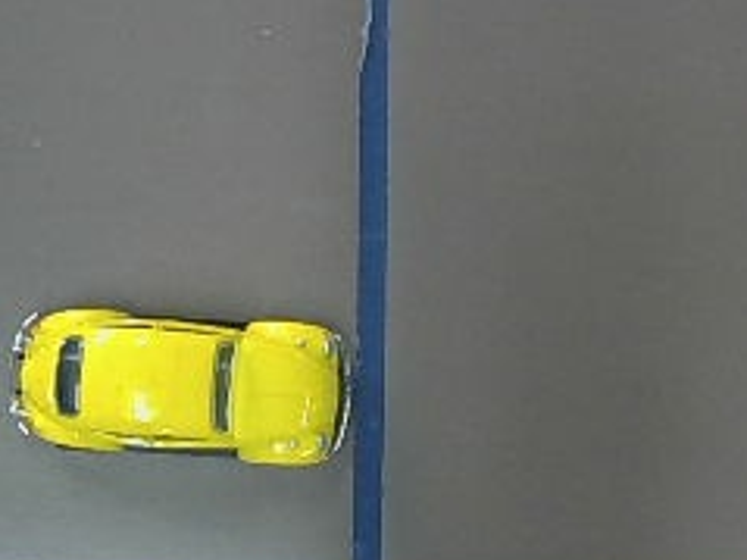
What is the maximum extent of the car?
Options: 6.5 cm | 11.1 cm | 19.1 cm
11.1 cm
I'm about to grab the car. How wide is it?
Options: 4.3 cm | 1.4 cm | 2.4 cm
4.3 cm
